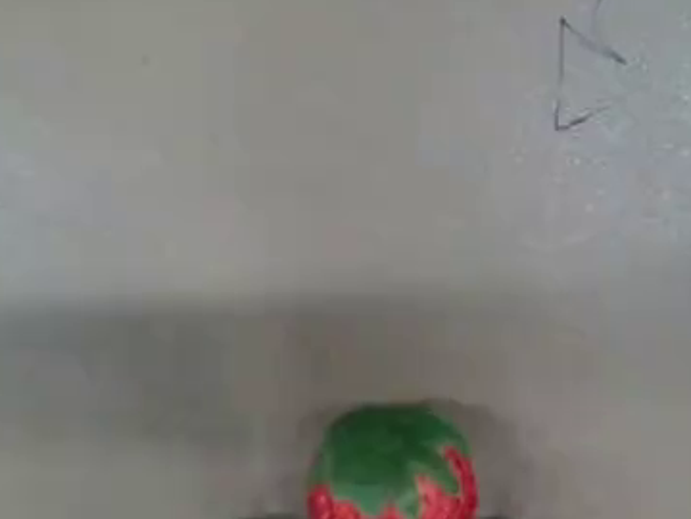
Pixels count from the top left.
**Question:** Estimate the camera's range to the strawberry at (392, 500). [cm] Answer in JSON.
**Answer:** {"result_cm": 13.1}

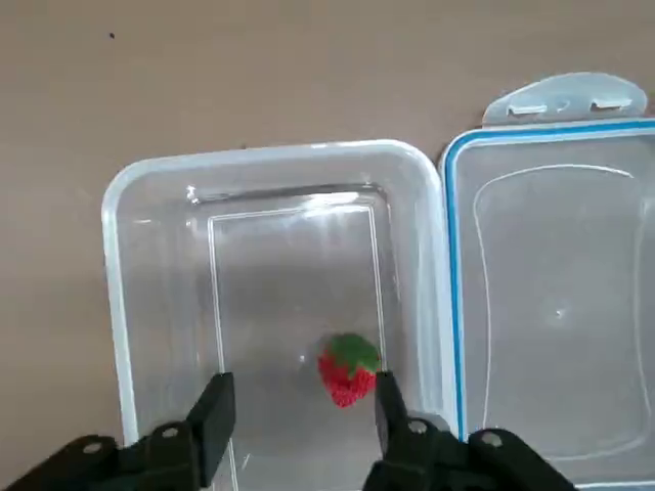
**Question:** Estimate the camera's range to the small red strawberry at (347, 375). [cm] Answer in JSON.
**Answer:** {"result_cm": 19.9}

